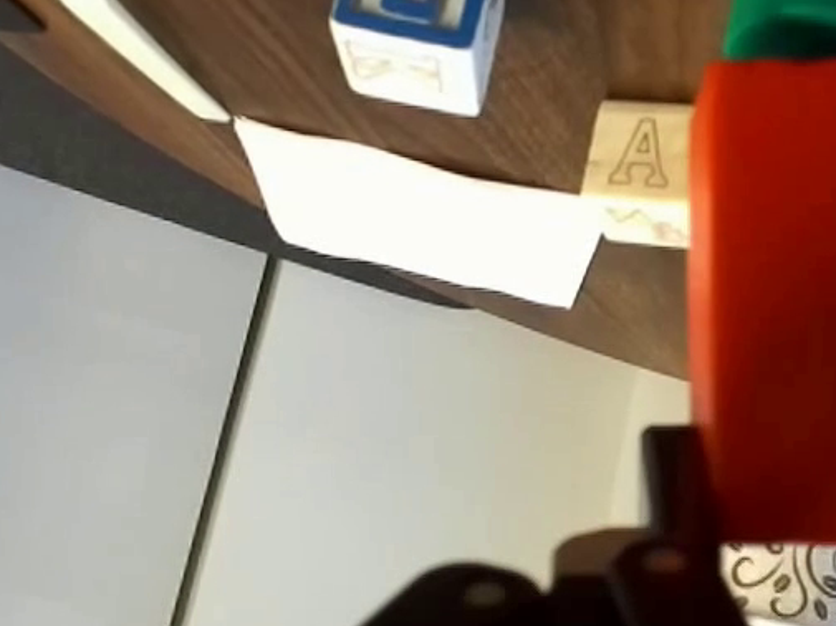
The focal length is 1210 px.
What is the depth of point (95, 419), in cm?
160.3
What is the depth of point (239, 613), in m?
1.672
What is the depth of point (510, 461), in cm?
186.0
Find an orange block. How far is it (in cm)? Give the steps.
Pixel: (820, 279)
Opposite edges: (810, 62), (824, 542)
Size in pixels = sqrt((824 - 810)**2 + (542 - 62)**2) = 480 px
True size ~ 5.9 cm
Depth = focal length * true size / size in pixels = 1210 * 5.9 / 480 = 14.9 cm
